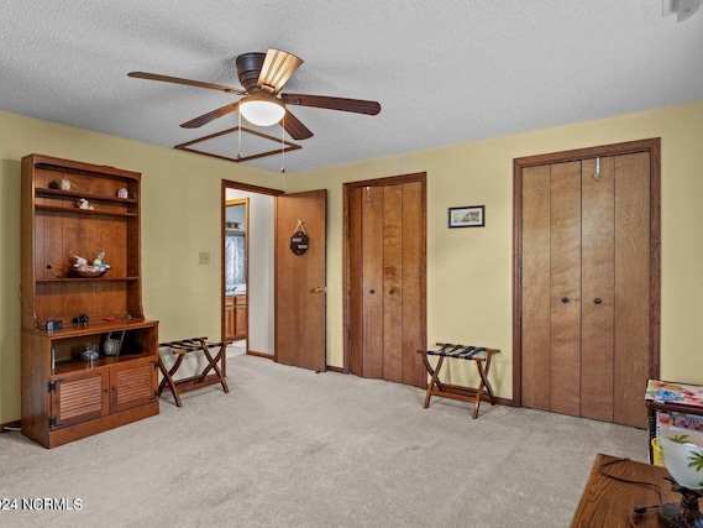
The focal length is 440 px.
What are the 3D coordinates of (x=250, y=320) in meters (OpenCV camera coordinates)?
(-1.37, 0.77, 6.01)

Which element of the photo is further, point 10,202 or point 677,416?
point 10,202

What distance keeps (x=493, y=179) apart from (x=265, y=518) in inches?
122

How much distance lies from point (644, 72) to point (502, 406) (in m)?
2.67

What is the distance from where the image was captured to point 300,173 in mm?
5291

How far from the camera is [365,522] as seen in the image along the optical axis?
2085 millimetres

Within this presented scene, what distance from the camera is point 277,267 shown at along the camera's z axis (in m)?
5.44

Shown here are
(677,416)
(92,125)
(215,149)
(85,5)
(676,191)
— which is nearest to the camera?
(85,5)

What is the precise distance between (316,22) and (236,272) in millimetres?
6119

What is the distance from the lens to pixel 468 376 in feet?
13.1

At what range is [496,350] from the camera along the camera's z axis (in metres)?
3.70

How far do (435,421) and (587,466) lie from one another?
1108 millimetres

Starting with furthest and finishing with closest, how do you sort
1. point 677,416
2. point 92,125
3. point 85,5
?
point 92,125 → point 677,416 → point 85,5

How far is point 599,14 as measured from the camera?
75.2 inches

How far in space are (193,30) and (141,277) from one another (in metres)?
2.42

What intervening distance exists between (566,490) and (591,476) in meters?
1.35

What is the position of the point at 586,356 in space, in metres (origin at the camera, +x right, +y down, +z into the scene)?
(1.85, 0.73, 3.38)

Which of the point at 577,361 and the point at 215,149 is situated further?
the point at 215,149

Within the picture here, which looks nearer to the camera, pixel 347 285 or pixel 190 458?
pixel 190 458

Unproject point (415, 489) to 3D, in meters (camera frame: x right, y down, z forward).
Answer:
(0.35, 1.23, 2.38)

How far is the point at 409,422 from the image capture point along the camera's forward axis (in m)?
3.36

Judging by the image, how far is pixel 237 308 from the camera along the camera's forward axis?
6.96 m

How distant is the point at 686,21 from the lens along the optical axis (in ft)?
6.38
